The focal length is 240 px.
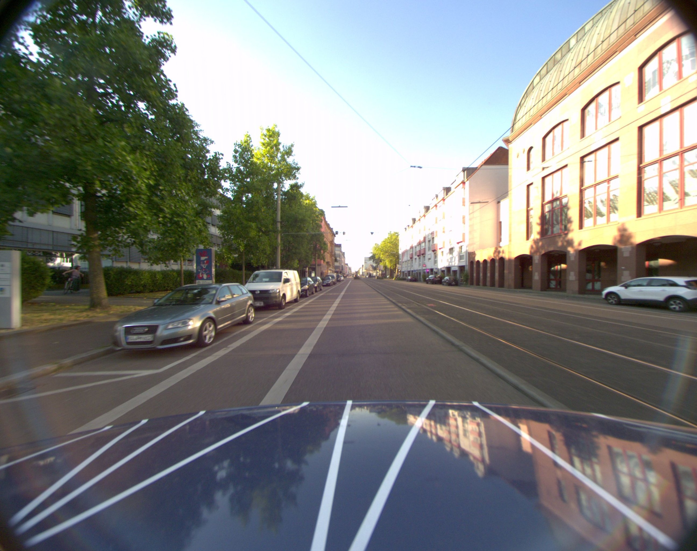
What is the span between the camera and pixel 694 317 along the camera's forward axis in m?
10.7

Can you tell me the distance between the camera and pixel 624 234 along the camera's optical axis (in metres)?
15.2

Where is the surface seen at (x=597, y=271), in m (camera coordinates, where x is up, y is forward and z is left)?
(0.52, 20.34, -20.62)

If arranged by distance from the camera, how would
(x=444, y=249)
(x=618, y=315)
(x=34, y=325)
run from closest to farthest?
(x=34, y=325)
(x=618, y=315)
(x=444, y=249)

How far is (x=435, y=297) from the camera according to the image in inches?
837

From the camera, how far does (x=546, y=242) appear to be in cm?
2180

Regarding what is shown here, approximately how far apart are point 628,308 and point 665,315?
5.09 ft

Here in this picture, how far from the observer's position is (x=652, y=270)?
1667cm

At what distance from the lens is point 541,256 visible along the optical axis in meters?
22.1

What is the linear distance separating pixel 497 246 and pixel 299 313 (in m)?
35.5

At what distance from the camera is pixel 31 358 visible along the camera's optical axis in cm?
510

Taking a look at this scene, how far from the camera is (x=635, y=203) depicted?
1470 cm

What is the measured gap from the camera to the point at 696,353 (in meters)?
6.06

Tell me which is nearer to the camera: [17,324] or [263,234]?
[17,324]

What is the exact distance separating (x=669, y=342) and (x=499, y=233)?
106 feet

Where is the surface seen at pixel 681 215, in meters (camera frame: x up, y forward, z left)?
(3.25, 12.77, -17.33)

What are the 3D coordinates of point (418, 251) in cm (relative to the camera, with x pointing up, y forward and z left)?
(714, 6459, -1799)

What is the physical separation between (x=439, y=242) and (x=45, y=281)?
48.8 metres

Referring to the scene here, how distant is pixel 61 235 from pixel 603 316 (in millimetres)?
36959

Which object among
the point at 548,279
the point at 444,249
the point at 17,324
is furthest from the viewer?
the point at 444,249

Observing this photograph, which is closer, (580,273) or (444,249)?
(580,273)

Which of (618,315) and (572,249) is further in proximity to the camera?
(572,249)

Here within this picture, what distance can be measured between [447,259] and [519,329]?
126ft
